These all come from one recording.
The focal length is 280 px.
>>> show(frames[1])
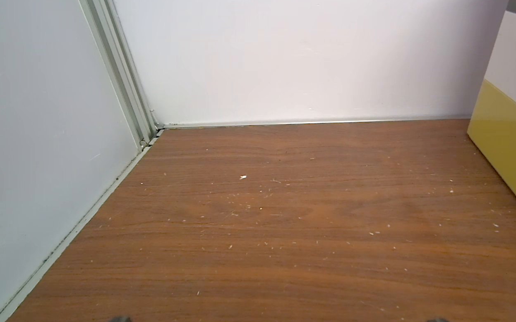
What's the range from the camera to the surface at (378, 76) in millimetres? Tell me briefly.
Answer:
It's 434 millimetres away.
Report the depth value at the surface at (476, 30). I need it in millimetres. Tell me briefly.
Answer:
Its depth is about 376 millimetres.
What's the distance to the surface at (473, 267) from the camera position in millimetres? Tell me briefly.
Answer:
It's roughly 217 millimetres from the lens.
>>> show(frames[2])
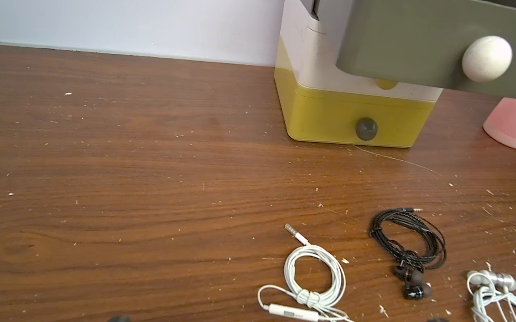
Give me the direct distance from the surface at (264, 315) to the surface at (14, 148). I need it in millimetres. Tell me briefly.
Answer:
It's about 301 millimetres.
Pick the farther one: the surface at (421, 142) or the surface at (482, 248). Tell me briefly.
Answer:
My answer is the surface at (421, 142).
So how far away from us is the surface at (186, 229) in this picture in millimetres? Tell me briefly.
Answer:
I'd estimate 261 millimetres.
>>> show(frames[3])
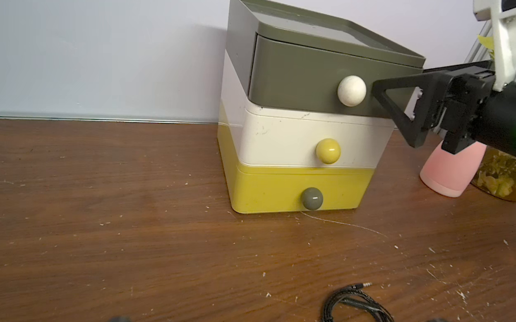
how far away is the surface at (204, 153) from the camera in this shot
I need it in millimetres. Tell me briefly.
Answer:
Estimated at 471 millimetres.
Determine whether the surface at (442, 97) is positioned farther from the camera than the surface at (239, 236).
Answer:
No
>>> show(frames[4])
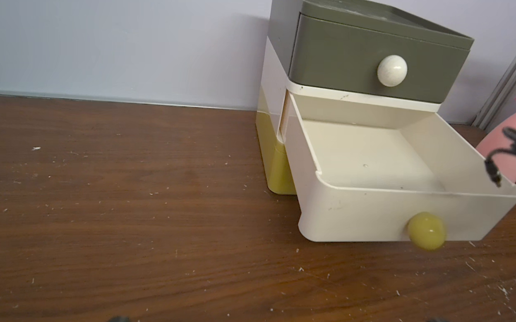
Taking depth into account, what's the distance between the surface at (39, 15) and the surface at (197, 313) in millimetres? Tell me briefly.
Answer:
About 478 millimetres.
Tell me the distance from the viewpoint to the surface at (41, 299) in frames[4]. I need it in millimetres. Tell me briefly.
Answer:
Maybe 242 millimetres.
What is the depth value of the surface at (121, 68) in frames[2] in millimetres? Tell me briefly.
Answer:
It's roughly 469 millimetres from the lens.
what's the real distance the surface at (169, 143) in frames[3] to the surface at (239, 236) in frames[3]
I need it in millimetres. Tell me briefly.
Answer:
Roughly 214 millimetres.
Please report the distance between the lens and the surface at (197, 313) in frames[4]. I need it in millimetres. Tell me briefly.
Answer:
Approximately 245 millimetres.
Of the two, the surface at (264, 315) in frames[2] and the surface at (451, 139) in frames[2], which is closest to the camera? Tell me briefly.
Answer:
It's the surface at (264, 315) in frames[2].
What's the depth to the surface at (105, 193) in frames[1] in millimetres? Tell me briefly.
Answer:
Maybe 399 millimetres.
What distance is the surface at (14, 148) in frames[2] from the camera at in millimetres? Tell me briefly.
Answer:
The depth is 314 millimetres.
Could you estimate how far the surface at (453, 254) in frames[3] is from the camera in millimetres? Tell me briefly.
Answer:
Maybe 378 millimetres.
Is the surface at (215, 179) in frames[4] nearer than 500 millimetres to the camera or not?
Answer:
Yes
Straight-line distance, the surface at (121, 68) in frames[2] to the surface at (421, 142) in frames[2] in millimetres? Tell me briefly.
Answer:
I'd say 490 millimetres.
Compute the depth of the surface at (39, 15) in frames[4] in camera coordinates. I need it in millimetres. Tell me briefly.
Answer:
Maybe 460 millimetres.
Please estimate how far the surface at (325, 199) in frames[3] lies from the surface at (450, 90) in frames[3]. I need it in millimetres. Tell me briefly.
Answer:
Somewhere around 206 millimetres.
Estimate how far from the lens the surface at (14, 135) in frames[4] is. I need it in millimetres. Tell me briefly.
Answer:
I'd estimate 406 millimetres.
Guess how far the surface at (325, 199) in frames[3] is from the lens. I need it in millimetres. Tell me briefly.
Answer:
389 millimetres or so.
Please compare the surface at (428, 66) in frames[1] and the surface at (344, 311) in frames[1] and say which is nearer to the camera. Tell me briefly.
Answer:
Going with the surface at (344, 311) in frames[1].
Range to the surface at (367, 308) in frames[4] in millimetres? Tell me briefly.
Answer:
I'd say 265 millimetres.
